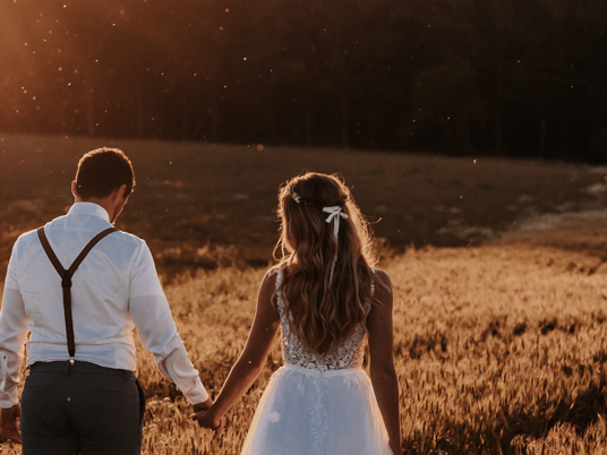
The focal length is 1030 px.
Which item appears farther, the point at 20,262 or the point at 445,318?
the point at 445,318

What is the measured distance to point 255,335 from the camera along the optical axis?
5228 mm

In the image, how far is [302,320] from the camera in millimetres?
5046

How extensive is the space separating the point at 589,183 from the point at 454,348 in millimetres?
58210

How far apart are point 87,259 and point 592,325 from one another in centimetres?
1003

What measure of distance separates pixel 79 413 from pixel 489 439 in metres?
3.79

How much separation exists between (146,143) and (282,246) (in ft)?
247

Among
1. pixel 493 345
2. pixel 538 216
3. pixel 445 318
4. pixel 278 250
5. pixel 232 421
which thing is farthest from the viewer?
pixel 538 216

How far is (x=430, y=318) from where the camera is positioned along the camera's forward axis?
14065 millimetres

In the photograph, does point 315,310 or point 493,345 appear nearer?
point 315,310

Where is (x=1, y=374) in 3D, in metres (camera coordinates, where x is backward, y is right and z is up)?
(-5.12, -1.55, -0.75)

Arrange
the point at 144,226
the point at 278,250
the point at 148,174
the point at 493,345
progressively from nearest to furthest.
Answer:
the point at 278,250
the point at 493,345
the point at 144,226
the point at 148,174

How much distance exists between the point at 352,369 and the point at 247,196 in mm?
37329

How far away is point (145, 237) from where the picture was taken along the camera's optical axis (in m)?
28.2

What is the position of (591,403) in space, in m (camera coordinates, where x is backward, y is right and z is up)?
(-9.26, 2.38, -1.51)

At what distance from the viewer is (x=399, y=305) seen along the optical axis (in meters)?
15.7

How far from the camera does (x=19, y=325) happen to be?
200 inches

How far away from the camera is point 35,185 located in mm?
42184

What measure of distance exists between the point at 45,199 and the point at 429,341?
87.0 ft

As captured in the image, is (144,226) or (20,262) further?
(144,226)

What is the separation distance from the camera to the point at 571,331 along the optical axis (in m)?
13.7

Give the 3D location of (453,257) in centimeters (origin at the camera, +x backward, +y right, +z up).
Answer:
(-2607, 350, -77)

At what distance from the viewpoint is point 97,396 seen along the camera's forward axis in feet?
16.1
